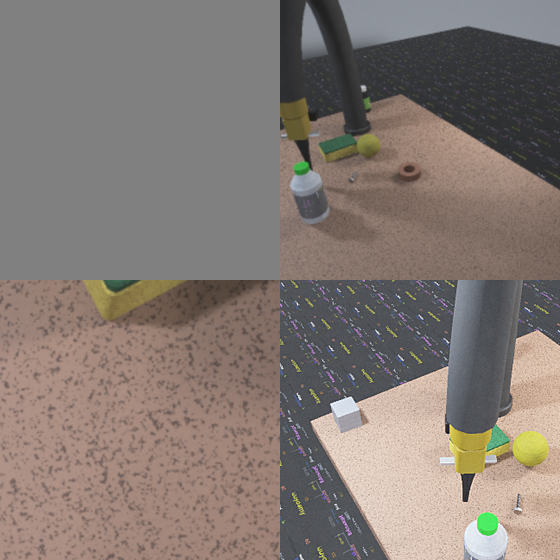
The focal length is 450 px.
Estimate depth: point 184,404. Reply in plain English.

Around 16.6 cm.

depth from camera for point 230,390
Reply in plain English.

Looks like 16.8 cm.

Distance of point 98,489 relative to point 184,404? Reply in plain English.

About 4.3 cm.

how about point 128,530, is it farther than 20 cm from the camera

no

